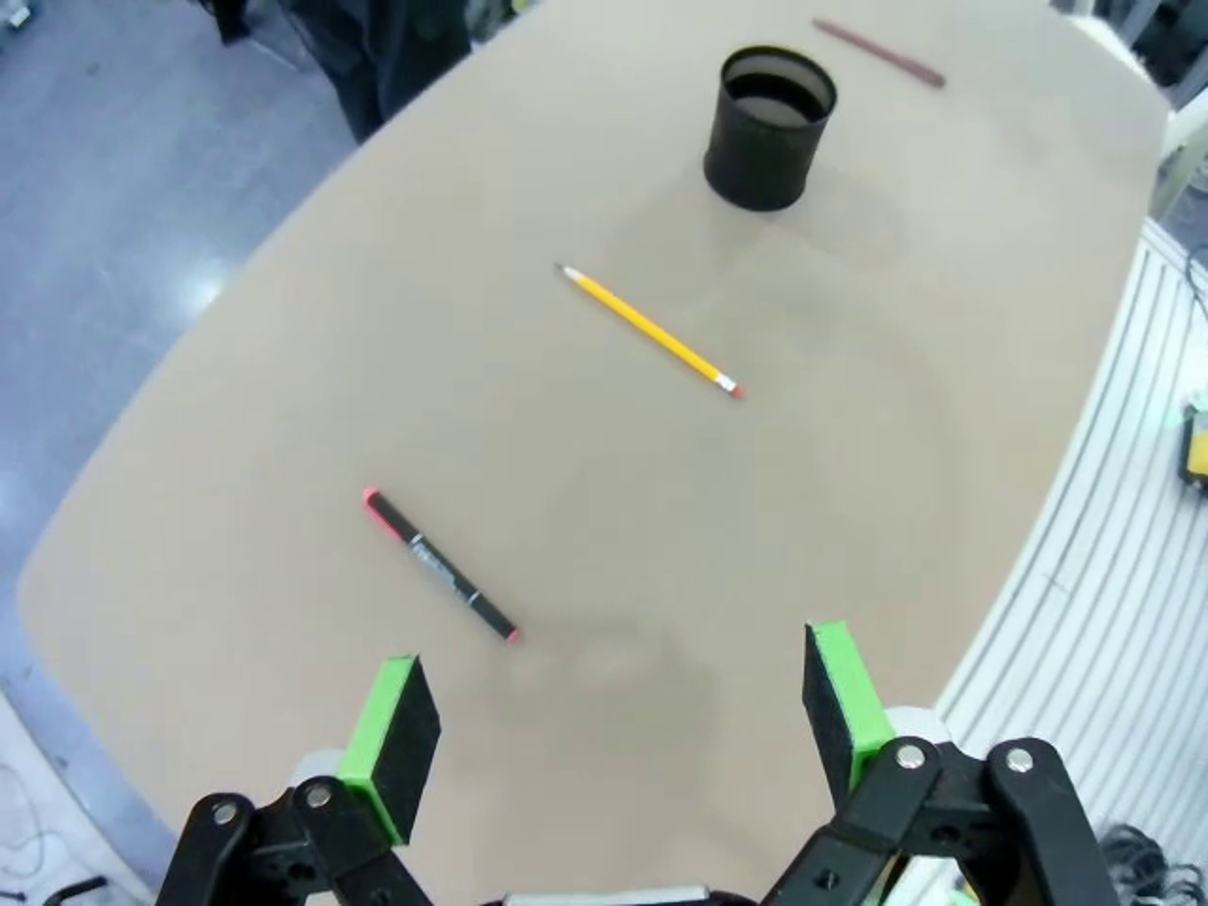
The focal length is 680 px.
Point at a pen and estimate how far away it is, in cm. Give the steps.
Pixel: (397, 523)
Opposite edges: (364, 490), (515, 641)
Size in pixels = √((515 - 364)² + (641 - 490)²) = 214 px
Real size ≈ 13.9 cm
Distance from the camera = focal length × real size / size in pixels = 680 × 13.9 / 214 = 44.2 cm
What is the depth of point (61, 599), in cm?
41.9
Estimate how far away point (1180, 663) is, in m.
0.524
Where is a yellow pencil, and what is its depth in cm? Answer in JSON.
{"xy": [580, 278], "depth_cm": 47.1}
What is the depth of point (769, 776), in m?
0.392
